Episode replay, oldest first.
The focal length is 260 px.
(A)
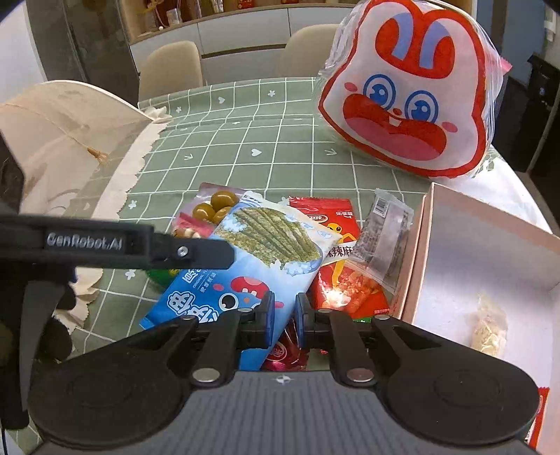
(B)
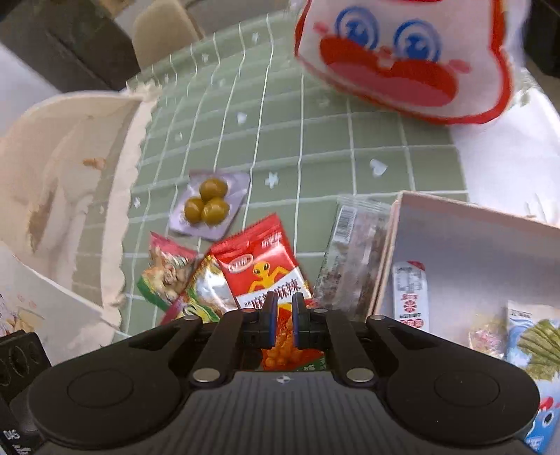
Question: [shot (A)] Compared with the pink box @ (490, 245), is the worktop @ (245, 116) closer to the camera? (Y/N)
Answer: N

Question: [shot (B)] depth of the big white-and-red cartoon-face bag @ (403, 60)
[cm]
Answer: About 15.1 centimeters

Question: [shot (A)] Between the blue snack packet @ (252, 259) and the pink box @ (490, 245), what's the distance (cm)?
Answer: About 19.6 centimeters

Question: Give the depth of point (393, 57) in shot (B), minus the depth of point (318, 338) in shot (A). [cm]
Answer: 6.6 centimeters

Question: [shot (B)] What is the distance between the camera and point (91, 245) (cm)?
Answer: About 32.5 centimeters

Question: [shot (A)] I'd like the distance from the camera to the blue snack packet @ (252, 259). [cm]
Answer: About 18.0 centimeters

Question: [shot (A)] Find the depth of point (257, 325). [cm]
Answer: About 9.1 centimeters

